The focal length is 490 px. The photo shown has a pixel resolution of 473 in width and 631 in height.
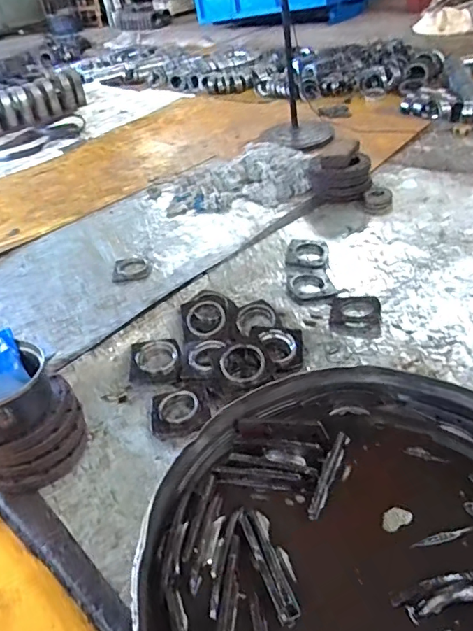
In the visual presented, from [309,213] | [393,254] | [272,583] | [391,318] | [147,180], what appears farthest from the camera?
[147,180]

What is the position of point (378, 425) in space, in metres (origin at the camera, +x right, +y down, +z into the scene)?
(0.238, 0.184, 0.844)

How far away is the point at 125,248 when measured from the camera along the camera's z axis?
2098 millimetres

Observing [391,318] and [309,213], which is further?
[309,213]

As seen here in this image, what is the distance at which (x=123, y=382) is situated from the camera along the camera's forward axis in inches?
56.33

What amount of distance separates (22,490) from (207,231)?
1.341m

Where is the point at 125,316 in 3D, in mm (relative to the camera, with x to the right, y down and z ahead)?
(-377, 2, 1675)

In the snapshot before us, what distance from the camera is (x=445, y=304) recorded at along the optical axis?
1599 millimetres

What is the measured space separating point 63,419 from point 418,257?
134.4 cm

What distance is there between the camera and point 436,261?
179.7cm

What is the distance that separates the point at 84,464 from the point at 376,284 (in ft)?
3.546

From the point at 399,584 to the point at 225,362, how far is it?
84.5cm

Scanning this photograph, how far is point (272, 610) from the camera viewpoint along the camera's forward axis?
606 mm

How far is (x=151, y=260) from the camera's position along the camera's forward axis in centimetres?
200.7

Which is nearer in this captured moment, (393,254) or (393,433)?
(393,433)

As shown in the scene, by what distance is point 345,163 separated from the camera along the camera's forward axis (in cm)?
215.1

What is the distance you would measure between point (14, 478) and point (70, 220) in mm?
1510

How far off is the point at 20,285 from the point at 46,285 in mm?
118

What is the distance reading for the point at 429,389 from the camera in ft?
2.599

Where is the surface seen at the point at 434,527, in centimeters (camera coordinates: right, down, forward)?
(29.8, 31.8, 76.8)

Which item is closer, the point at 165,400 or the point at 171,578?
the point at 171,578

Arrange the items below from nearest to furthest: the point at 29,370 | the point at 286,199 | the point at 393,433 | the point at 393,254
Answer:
the point at 393,433
the point at 29,370
the point at 393,254
the point at 286,199

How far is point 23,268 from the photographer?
6.671 ft
